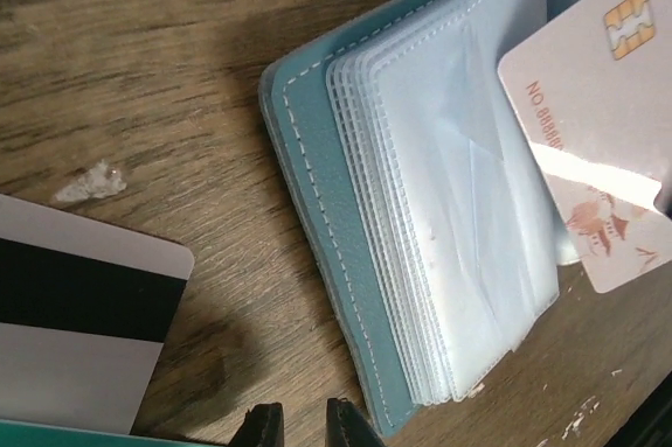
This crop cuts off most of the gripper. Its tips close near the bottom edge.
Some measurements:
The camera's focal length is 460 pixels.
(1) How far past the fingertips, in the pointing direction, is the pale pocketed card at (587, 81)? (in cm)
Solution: 3.5 centimetres.
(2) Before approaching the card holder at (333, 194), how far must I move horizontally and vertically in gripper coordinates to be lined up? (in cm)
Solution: 0.5 centimetres to the right, 4.7 centimetres up.
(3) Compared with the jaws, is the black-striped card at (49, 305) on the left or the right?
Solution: Left.
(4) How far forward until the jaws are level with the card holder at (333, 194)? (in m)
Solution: 0.011 metres.
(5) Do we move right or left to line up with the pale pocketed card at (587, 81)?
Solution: Right.
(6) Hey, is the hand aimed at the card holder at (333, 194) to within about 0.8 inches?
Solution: No.
